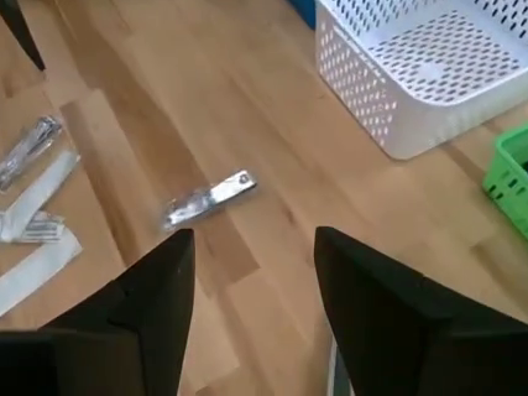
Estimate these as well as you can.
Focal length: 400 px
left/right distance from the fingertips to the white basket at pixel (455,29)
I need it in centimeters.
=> 21.1 to the right
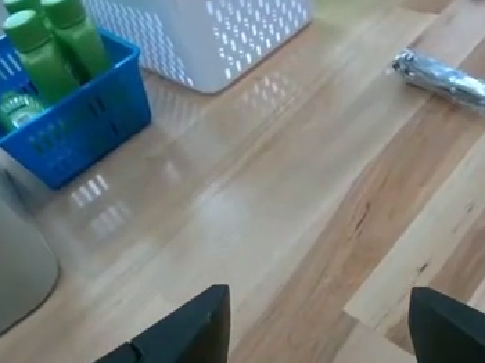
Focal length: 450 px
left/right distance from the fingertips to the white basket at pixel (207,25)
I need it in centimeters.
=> 5.7 to the left
